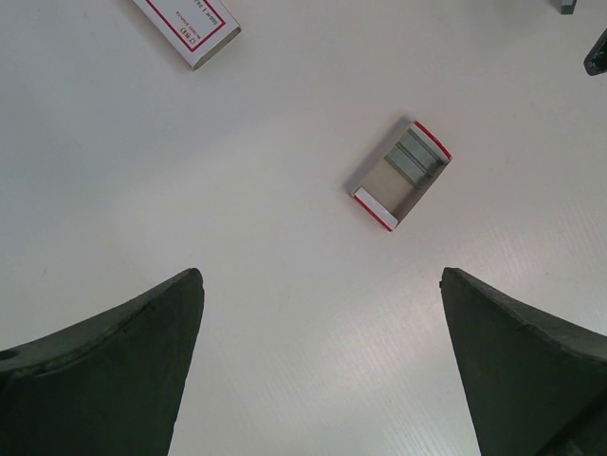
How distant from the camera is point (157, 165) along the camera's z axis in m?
0.260

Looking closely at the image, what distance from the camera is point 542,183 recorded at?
301 mm

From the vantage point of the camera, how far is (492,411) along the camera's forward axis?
102 millimetres

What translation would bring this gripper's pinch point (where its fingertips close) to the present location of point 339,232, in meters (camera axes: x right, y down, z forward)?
(0.018, -0.016, 0.132)

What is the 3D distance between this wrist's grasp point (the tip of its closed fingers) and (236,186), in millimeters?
136

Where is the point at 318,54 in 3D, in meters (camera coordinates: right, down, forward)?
(0.010, -0.113, 0.268)

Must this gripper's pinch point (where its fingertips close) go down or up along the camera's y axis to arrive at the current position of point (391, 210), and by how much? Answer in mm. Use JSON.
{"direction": "up", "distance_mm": 31}

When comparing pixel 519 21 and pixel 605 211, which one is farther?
pixel 605 211

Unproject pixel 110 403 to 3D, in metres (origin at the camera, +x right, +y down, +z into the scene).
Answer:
(-0.040, 0.037, 0.087)

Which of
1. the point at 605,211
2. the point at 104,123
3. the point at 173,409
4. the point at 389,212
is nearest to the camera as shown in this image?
the point at 173,409

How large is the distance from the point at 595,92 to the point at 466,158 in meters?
0.120

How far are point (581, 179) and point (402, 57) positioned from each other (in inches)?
6.75

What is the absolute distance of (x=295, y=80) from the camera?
0.267 metres

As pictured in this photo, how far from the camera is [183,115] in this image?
10.20 inches

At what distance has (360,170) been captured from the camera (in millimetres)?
279

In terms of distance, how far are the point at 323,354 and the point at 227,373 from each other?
0.220 ft

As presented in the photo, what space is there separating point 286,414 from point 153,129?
21.0cm

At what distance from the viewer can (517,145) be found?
295 millimetres

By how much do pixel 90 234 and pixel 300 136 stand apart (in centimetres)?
14.4

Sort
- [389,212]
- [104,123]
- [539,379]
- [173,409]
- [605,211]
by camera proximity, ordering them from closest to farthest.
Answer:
[539,379] → [173,409] → [104,123] → [389,212] → [605,211]

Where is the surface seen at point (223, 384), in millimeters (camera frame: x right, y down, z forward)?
(-54, 106, 279)

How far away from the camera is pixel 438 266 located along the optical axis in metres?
0.294

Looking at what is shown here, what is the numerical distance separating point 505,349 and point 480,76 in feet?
0.812

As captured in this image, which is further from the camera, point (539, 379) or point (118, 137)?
point (118, 137)

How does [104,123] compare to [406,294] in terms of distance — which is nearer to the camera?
[104,123]

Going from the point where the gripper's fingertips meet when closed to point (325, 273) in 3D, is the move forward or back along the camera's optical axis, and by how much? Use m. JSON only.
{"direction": "forward", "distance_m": 0.133}

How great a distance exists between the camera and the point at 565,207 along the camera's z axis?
0.306 metres
